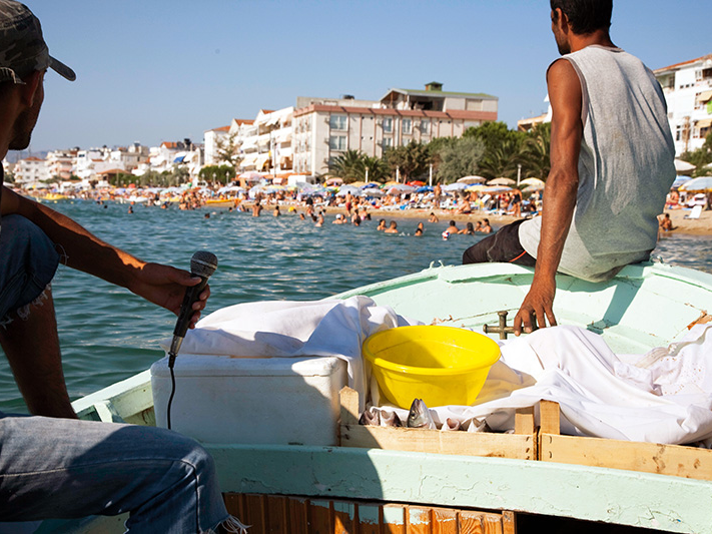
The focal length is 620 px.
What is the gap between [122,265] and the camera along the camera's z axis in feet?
5.38

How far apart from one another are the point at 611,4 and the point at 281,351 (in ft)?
7.13

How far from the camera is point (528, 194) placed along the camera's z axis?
44.3 meters

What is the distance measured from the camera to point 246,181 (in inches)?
2977

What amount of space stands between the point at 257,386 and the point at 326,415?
0.65ft

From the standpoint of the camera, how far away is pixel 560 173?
98.5 inches

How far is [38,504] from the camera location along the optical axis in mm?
1109

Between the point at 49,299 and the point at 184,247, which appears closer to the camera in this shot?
the point at 49,299

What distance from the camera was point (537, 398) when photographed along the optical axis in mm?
1699

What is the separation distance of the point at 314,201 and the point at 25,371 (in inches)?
2002

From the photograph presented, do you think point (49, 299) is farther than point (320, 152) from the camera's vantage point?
No

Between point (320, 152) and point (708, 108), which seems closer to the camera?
point (708, 108)

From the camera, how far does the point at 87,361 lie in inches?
200

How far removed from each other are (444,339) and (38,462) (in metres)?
1.35

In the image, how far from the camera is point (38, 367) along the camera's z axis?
1690 mm

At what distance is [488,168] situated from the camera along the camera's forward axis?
164 feet

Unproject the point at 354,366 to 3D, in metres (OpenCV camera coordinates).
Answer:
(0.00, 0.28, 1.74)

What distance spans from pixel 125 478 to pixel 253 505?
601 mm

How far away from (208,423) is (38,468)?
2.07 feet

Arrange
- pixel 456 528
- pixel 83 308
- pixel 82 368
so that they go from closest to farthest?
pixel 456 528 → pixel 82 368 → pixel 83 308

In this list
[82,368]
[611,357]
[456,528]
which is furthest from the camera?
[82,368]

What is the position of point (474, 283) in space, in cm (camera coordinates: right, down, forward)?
(69, 9, 363)

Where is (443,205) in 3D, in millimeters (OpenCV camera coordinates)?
(6051, -4251, 42912)
